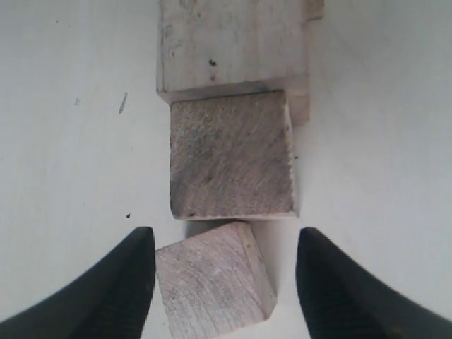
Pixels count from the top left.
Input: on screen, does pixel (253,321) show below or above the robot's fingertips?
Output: below
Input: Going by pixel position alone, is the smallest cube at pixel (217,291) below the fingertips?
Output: yes
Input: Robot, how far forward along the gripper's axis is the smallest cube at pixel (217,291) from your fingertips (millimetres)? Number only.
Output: 10
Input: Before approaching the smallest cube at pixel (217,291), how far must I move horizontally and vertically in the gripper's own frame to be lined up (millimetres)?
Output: left 4, down 24
